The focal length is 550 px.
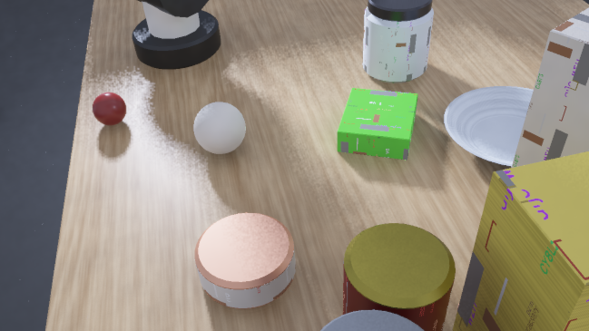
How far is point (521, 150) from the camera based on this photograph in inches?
17.31

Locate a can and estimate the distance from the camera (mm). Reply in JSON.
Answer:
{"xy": [245, 260], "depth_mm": 448}

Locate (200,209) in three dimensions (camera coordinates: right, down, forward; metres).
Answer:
(-0.095, 0.045, 0.546)

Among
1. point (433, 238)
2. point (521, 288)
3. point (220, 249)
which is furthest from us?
point (220, 249)

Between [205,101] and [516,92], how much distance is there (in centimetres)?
36.7

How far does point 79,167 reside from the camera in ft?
1.994

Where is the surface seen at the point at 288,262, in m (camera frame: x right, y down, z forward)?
(-0.005, 0.080, 0.449)

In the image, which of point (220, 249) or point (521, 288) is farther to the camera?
point (220, 249)

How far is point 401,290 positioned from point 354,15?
61.4 centimetres

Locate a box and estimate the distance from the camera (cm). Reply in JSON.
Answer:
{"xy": [564, 286], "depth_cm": 27.7}

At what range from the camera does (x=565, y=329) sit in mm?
285

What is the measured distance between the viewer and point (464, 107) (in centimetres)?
62.6

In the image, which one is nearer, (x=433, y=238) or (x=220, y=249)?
(x=433, y=238)

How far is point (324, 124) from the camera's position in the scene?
64.4 cm

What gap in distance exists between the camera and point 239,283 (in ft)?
1.417

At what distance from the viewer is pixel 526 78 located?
27.29 inches

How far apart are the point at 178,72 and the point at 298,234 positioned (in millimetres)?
347

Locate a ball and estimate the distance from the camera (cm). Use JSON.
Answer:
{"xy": [220, 128], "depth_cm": 57.3}

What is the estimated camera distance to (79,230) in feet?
1.746

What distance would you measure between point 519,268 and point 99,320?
32.9 centimetres
